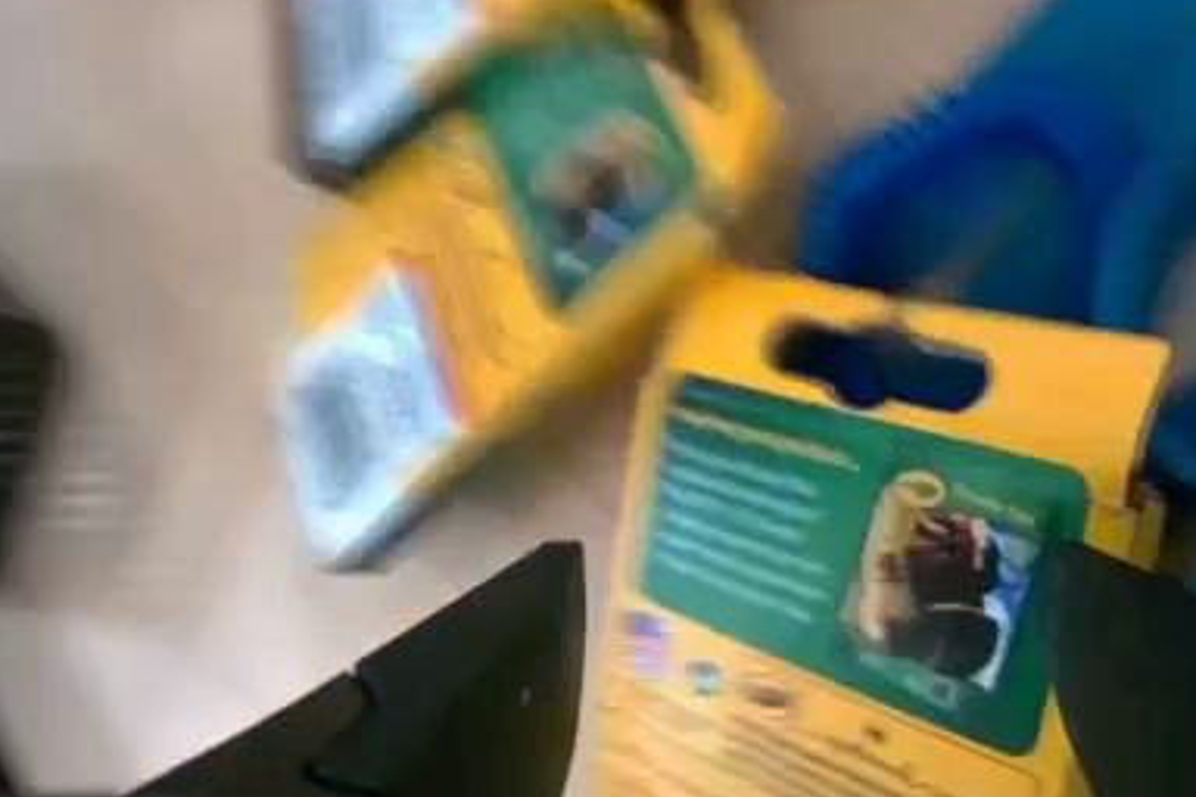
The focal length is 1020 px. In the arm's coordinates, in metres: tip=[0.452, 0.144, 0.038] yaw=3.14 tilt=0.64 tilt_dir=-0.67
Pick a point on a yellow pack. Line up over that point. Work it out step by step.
Yellow pack: at (861, 608)
Where the gripper would land: (864, 579)
Offset right in the picture ≈ 0.000 m
Offset up in the picture ≈ -0.004 m
Picture right, in the arm's axes = (cos(yaw), sin(yaw)) = (cos(3.14), sin(3.14)) = (-1.000, 0.002)
Picture up, in the arm's axes = (-sin(yaw), cos(yaw)) = (-0.002, -1.000)
Move = offset right · picture right + offset up · picture up = 0.000 · (-1.000, 0.002) + (-0.004) · (-0.002, -1.000) = (0.000, 0.004) m
Target = tip + move = (0.452, 0.144) + (0.000, 0.004) = (0.452, 0.148) m
Length of the move = √(0.000² + 0.004²) = 0.004 m
Already lined up (within 0.02 m)? 0.004 < 0.02, so yes
